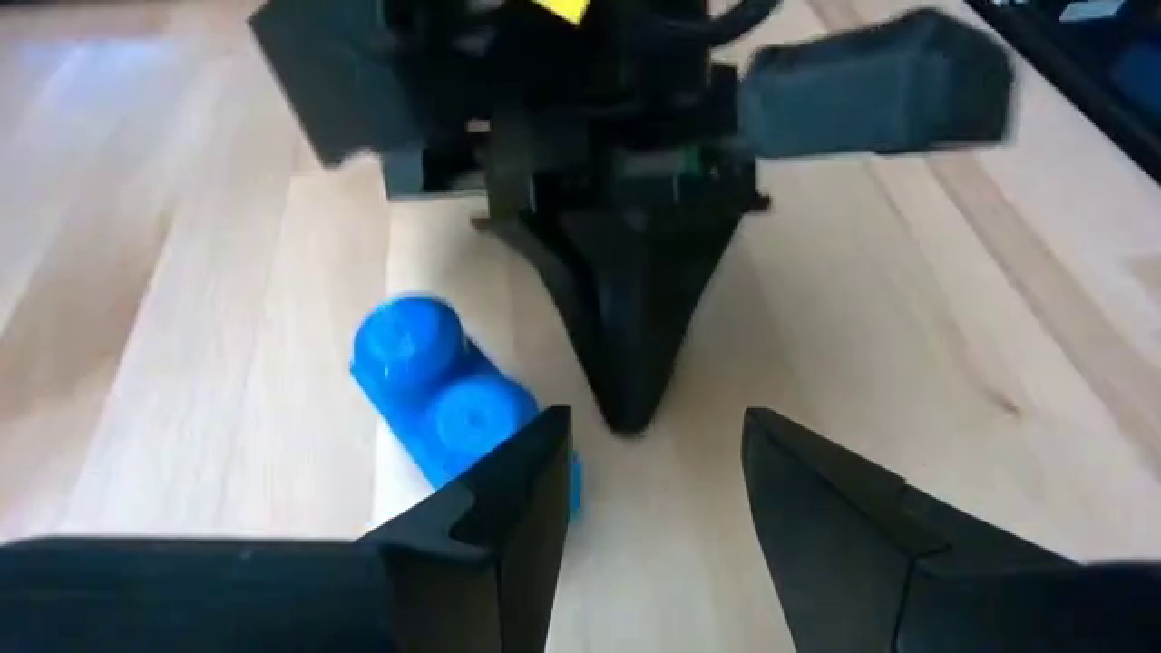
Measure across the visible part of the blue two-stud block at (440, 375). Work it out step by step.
Real span ≈ 2.9 cm
Edge pixels: (385, 417), (477, 347)
Span in the image = √((477 - 385)² + (417 - 347)²) = 116 px
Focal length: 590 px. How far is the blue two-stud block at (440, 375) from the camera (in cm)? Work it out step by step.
Distance from the camera = focal length · real span / span in the image = 590 · 2.9 / 116 = 14.8 cm
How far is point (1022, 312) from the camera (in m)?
0.21
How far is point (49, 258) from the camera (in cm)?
23.8
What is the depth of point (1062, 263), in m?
0.22
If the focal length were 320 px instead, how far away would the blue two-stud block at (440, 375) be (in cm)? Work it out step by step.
Distance from the camera = focal length · real span / span in the image = 320 · 2.9 / 116 = 8.0 cm
